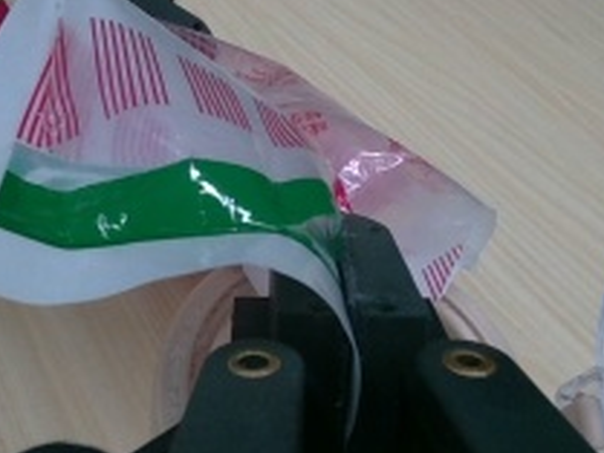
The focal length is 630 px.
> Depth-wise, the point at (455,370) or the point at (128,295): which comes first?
The point at (455,370), by the look of it.
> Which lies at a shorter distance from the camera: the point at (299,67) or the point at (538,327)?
The point at (538,327) is closer.
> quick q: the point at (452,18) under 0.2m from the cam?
No.
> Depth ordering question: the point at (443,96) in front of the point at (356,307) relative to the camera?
No.
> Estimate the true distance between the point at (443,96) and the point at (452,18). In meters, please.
About 0.089m apart.
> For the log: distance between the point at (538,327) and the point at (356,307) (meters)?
Best guess: 0.211m.
